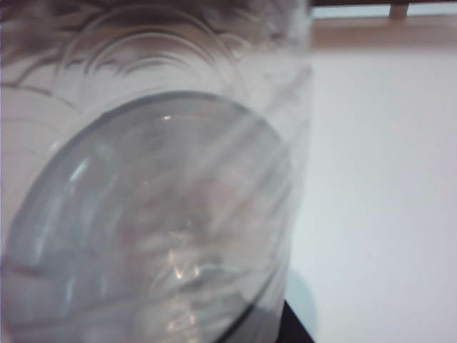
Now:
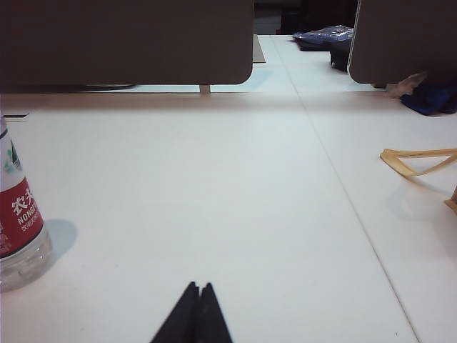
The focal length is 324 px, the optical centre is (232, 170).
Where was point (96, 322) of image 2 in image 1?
out of view
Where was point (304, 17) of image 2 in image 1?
out of view
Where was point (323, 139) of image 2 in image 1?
out of view
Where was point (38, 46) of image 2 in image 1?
out of view
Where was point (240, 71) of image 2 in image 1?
out of view
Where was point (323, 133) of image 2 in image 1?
out of view
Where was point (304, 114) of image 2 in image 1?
out of view
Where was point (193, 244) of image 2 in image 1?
out of view
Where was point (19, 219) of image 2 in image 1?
out of view
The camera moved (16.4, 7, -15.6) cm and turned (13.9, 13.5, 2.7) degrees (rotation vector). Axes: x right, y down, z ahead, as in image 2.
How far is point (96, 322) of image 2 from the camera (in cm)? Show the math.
Same point in image 1: out of view, so can't triangulate
Depth ≈ 24.7 cm
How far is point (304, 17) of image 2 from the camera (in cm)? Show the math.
Same point in image 1: out of view, so can't triangulate
Depth ≈ 277.7 cm
